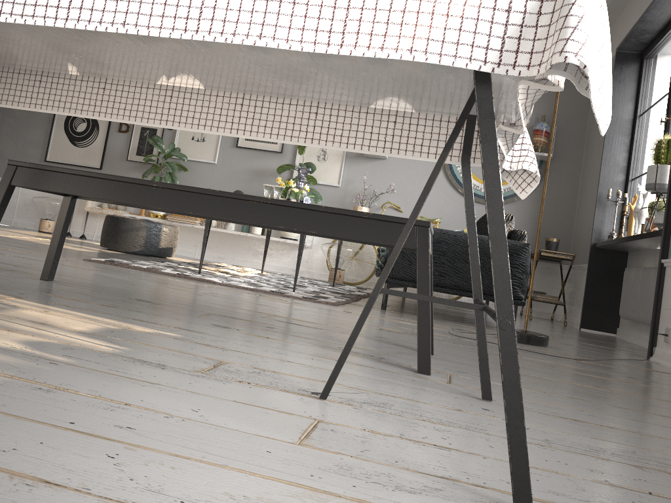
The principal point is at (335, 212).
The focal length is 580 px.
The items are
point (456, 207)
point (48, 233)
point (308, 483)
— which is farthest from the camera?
point (48, 233)

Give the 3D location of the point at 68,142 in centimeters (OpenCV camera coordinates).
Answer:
(-341, -89, 741)

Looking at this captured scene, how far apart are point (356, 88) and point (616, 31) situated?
5.12 meters

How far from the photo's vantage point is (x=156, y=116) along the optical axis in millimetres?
1805

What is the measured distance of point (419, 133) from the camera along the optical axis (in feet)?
5.41

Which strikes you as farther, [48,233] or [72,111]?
[48,233]

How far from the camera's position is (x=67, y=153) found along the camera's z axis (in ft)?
24.3

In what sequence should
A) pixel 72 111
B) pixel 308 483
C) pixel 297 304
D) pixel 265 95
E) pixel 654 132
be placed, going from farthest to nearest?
pixel 654 132 → pixel 297 304 → pixel 72 111 → pixel 265 95 → pixel 308 483

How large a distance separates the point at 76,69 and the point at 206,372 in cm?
106

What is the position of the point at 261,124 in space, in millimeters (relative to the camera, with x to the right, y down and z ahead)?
(-221, -263, 1738)

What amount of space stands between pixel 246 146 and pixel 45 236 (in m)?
2.41

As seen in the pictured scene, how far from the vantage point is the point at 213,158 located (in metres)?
7.02

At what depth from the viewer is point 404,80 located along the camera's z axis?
1374 mm

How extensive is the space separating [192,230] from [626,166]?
186 inches

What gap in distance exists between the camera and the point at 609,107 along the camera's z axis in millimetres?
811

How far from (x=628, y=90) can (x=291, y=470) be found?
5.46 meters

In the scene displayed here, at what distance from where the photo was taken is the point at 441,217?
646 centimetres

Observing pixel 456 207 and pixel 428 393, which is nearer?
pixel 428 393

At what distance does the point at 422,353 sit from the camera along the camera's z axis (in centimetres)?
173

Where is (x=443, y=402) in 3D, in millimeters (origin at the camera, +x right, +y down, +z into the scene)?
(258, 457, 1389)

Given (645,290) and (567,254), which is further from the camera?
(567,254)

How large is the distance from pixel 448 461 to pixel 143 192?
142cm

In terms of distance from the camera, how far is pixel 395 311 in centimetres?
389
